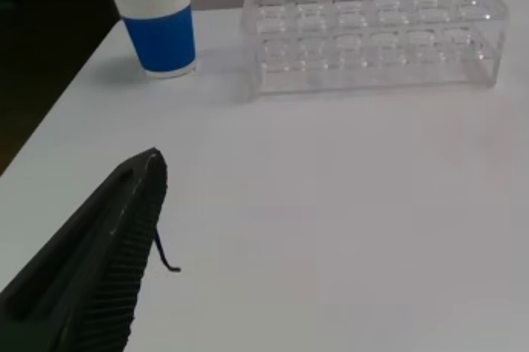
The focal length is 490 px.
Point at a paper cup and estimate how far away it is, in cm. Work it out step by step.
Pixel: (154, 9)
Opposite edges: (125, 26), (190, 22)
Size in pixels = √((190 − 125)² + (26 − 22)²) = 65 px
True size ≈ 6.4 cm
Depth = focal length × true size ÷ size in pixels = 490 × 6.4 ÷ 65 = 48.2 cm
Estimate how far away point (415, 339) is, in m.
0.27
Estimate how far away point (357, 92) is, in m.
0.47
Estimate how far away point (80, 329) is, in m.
0.07
